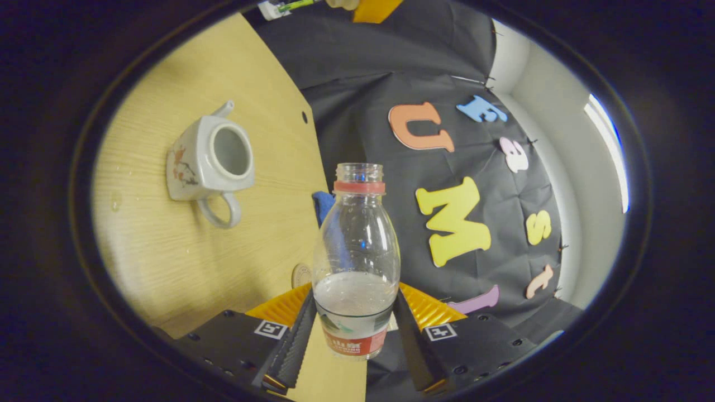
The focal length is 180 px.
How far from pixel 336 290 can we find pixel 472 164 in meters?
0.90

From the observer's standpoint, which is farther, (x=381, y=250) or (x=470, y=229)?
(x=470, y=229)

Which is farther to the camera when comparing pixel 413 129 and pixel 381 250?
pixel 413 129

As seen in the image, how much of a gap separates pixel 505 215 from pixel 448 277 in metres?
0.46

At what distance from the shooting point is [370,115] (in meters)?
0.75

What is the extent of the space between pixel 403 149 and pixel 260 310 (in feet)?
2.59

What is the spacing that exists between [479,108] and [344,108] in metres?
0.90

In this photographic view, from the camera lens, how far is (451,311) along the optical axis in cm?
7.8

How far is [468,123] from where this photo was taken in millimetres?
783

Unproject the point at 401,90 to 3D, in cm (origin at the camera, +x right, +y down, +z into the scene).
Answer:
(23.5, -72.5, 78.0)

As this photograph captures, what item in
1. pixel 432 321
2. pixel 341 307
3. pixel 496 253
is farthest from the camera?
pixel 496 253

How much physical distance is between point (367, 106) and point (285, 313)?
92.7 cm

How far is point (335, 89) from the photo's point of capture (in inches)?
30.46

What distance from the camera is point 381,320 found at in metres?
0.10

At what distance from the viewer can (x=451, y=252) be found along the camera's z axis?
0.65m

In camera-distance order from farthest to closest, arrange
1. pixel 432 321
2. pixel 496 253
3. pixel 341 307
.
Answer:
1. pixel 496 253
2. pixel 341 307
3. pixel 432 321

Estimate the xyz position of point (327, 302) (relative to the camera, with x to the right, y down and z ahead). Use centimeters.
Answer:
(-2.0, 6.9, 9.6)

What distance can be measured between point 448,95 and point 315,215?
3.676ft

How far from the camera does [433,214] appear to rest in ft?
2.25

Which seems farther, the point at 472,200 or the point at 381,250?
the point at 472,200

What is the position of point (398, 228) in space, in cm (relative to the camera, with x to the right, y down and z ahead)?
(15.3, 10.3, 68.1)

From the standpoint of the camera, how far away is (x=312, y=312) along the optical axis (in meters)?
0.10

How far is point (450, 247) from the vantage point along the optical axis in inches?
25.68
